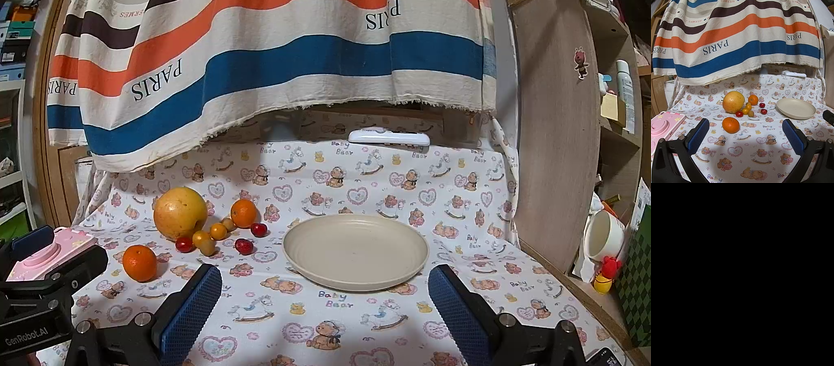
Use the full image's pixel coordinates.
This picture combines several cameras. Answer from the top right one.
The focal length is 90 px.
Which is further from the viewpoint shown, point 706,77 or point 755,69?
point 706,77

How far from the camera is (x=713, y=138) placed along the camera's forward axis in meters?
0.203

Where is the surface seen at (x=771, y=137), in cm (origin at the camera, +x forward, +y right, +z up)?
(20.4, 7.9, -12.6)

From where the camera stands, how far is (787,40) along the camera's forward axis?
397 millimetres

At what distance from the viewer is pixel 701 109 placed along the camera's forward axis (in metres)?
0.362

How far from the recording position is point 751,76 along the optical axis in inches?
16.39

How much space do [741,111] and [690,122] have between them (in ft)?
0.648

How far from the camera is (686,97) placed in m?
0.412

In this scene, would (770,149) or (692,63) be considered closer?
(770,149)

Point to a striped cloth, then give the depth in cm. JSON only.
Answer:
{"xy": [731, 42], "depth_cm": 33.1}

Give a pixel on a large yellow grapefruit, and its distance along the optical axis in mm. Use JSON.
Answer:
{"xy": [733, 101], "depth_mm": 303}

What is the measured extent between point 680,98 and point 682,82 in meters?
0.136

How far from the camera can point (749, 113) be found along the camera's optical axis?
0.309 m

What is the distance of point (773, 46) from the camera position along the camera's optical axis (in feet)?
1.111

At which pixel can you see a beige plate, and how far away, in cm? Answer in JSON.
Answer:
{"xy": [796, 108], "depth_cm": 33.9}

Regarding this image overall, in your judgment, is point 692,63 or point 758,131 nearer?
point 758,131

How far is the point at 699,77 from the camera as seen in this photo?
0.351 m

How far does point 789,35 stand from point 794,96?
37.6 centimetres

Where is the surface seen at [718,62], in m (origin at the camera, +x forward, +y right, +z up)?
(0.350, -0.104, 0.124)

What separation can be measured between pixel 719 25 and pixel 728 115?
40.8cm

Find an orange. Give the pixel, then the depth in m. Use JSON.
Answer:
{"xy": [753, 99], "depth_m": 0.398}
